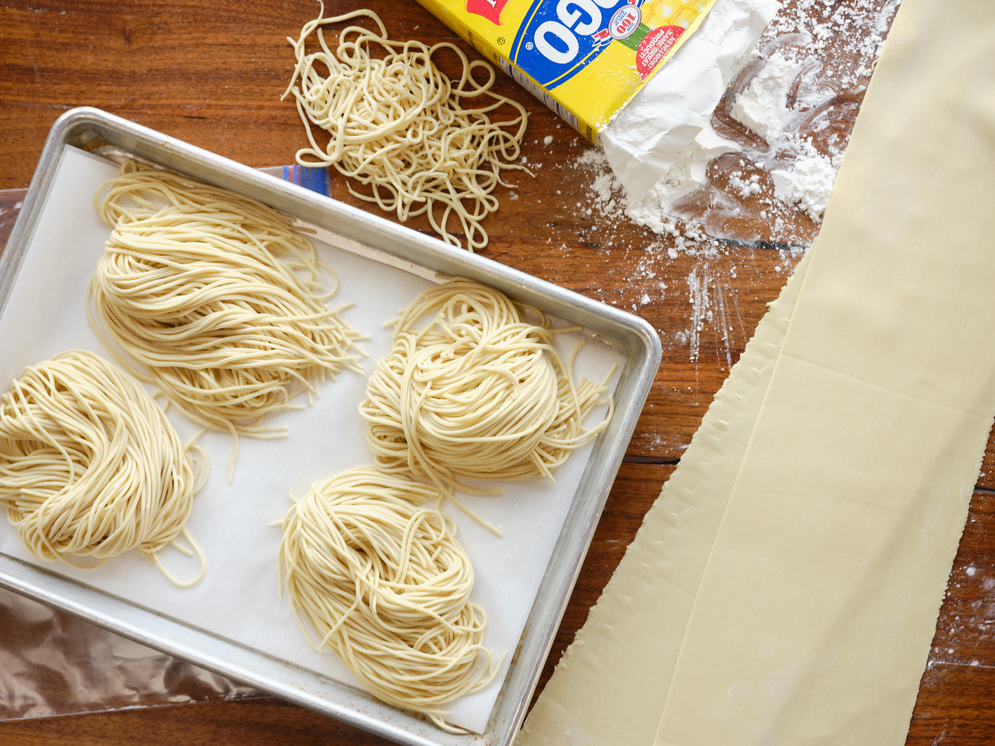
the fresh ramen noodle seen at 213,300 aperture needed (mm) = 114
the fresh ramen noodle seen at 213,300 z distance from camera (mm) = 444
